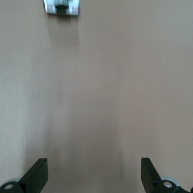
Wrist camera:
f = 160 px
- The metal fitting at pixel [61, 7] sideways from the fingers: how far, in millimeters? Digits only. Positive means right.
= -57
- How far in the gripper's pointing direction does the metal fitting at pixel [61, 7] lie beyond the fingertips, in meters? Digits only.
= 0.096
